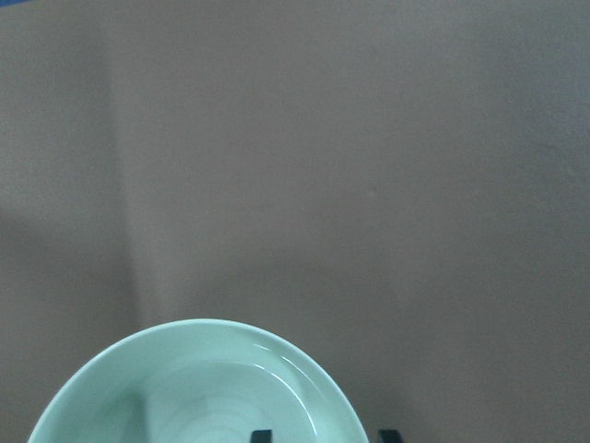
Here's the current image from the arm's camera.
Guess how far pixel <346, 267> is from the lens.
approx. 8 in
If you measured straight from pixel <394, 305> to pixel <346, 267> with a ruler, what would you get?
approx. 1 in
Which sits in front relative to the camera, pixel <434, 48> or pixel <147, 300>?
pixel <147, 300>
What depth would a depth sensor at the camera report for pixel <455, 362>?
approx. 8 in
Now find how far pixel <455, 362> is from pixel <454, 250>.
approx. 2 in
